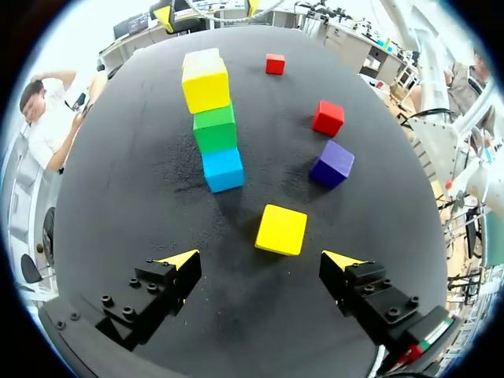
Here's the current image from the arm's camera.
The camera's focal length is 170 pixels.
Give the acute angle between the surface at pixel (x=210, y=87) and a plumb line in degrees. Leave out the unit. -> 7
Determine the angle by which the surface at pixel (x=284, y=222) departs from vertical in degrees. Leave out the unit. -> 87
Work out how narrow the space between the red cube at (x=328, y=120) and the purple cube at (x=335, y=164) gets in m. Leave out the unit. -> 0.04
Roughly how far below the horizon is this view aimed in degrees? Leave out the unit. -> 67
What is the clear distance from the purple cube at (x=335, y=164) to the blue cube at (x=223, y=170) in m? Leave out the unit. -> 0.06
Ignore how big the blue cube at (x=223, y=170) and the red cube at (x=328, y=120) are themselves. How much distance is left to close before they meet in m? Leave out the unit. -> 0.10
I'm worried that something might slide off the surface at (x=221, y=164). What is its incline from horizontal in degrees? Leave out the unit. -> 7
